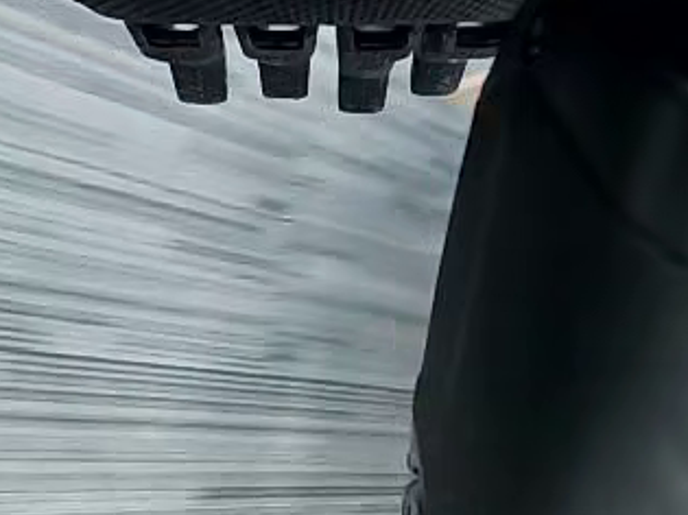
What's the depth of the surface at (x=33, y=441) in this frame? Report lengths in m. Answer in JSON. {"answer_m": 0.585}
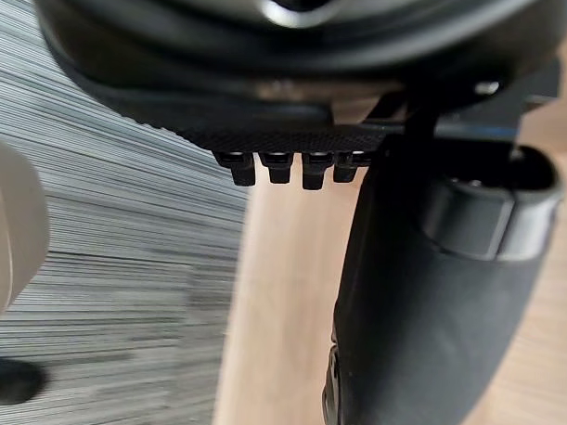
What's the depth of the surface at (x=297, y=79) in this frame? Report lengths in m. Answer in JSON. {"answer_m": 0.049}
